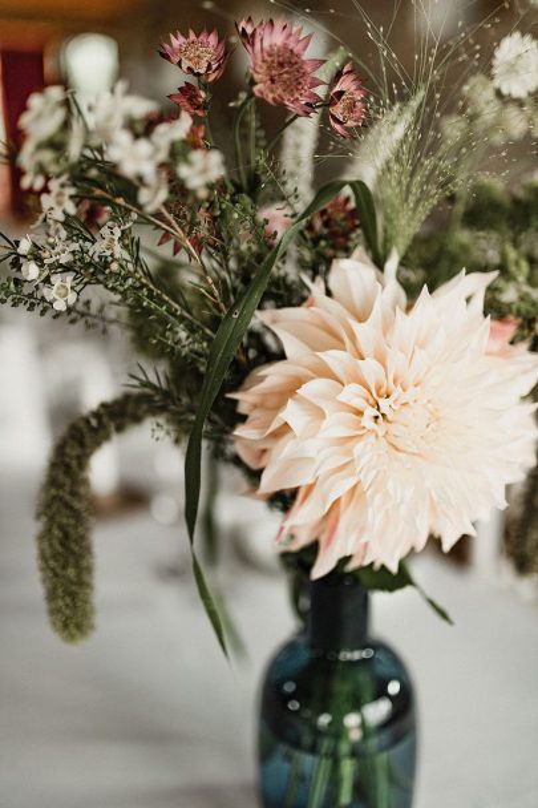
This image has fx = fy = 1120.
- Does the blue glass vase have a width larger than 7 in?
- No.
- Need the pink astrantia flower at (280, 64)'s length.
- Looks like 1.6 in.
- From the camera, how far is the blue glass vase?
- The camera is 21.7 in from the blue glass vase.
